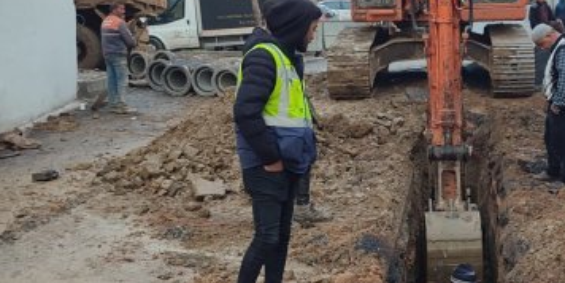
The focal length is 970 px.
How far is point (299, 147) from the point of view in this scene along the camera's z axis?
5.35 meters

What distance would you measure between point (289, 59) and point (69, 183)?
5.48 meters

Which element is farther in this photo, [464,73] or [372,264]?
[464,73]

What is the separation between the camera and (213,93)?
17.8m

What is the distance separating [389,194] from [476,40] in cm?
598

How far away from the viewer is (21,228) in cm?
869

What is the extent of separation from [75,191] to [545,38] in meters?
4.86

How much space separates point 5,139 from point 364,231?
5864mm

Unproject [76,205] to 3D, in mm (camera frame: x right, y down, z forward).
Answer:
(-1885, 602, 9481)

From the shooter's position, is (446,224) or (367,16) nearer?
(446,224)

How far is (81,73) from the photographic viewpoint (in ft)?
63.7

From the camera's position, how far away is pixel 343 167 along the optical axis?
10.5m

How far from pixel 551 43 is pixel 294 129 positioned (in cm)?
408

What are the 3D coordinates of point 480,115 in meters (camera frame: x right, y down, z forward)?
(2.60, -0.35, 12.61)

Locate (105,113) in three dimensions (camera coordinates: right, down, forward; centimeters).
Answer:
(-265, -42, 1544)

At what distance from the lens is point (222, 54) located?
73.7 ft

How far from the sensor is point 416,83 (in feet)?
51.2

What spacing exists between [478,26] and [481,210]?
6.51 m

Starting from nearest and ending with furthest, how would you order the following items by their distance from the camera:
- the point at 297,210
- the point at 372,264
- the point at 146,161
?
the point at 372,264 < the point at 297,210 < the point at 146,161

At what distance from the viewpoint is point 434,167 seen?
968 cm

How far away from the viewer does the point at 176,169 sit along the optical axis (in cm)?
1031

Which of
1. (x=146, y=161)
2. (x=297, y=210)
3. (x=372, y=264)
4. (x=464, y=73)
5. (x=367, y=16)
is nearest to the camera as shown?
(x=372, y=264)

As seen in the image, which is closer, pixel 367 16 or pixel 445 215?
pixel 445 215
